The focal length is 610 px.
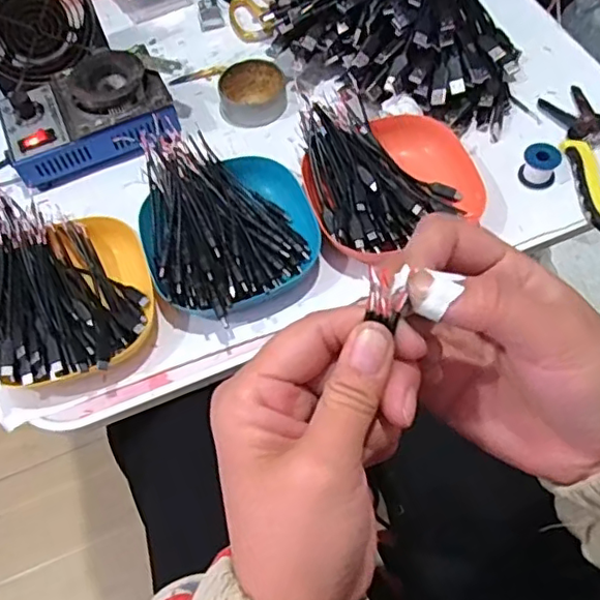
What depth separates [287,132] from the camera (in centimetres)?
57.9

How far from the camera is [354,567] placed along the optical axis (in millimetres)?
213

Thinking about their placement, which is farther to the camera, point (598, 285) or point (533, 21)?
point (598, 285)

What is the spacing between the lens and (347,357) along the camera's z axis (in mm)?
228

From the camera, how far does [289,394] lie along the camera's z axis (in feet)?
0.75

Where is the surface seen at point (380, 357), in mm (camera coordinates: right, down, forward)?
(29, 21, 224)

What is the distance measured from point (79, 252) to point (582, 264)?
0.84 meters

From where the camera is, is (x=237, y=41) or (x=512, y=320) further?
(x=237, y=41)

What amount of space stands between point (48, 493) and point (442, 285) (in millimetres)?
873

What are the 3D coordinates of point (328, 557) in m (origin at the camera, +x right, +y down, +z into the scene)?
(0.010, 0.086, 0.205)

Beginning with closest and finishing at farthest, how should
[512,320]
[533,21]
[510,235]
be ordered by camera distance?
[512,320] < [510,235] < [533,21]

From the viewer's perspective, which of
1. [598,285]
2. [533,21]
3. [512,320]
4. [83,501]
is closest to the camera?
[512,320]

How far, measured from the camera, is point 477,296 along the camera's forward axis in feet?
0.72

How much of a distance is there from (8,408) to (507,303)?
390 millimetres

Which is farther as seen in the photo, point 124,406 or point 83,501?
point 83,501

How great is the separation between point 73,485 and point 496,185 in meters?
0.75

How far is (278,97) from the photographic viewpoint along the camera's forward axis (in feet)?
1.96

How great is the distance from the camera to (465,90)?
53.5 cm

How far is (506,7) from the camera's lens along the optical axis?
24.96 inches

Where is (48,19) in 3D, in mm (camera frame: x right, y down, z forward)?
(-251, -280, 610)

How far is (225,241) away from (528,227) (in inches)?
9.80

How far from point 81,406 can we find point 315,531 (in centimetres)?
30.1

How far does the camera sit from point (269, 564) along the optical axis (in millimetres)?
210
